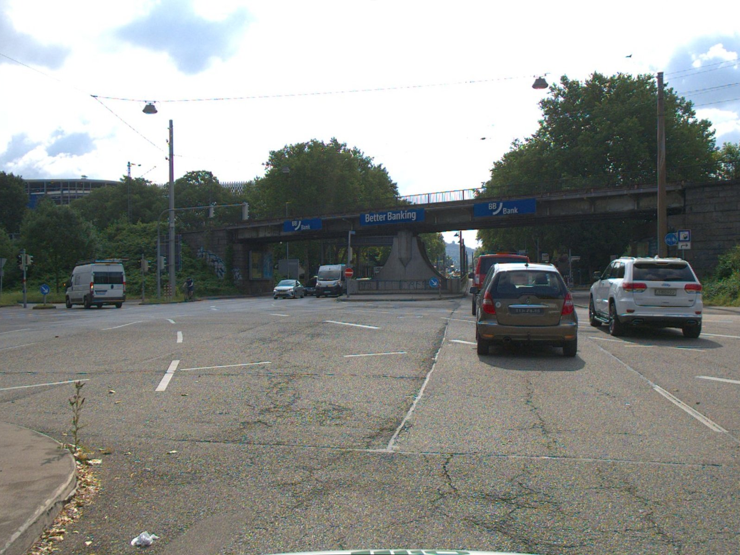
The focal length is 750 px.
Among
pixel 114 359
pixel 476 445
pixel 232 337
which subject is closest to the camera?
pixel 476 445

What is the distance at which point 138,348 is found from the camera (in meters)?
15.7

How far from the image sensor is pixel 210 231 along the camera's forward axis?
250 ft

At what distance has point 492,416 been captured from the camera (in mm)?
8520

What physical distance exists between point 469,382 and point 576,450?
160 inches

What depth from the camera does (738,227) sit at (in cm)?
4188

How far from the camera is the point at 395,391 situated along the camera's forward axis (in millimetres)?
10146

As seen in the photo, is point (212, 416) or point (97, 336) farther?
point (97, 336)

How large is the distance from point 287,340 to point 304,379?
5.48m

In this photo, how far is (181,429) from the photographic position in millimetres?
7887

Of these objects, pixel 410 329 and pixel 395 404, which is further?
pixel 410 329

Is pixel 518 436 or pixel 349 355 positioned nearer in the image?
pixel 518 436

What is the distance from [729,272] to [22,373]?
3873 centimetres

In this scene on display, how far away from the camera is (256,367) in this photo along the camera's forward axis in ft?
41.6

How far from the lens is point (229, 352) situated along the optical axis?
47.8ft

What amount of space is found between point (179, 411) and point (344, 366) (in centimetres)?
409

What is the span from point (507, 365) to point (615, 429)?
4929mm

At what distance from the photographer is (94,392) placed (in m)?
10.2

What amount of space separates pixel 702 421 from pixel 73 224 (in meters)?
68.9

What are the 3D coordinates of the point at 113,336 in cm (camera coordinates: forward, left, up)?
(1900, 653, -142)

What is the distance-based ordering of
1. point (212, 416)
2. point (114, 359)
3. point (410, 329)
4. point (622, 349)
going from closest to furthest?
point (212, 416)
point (114, 359)
point (622, 349)
point (410, 329)

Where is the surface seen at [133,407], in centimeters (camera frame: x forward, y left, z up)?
(916, 290, -152)

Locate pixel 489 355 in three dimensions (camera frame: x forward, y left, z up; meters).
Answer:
(14.00, -2.23, -1.39)
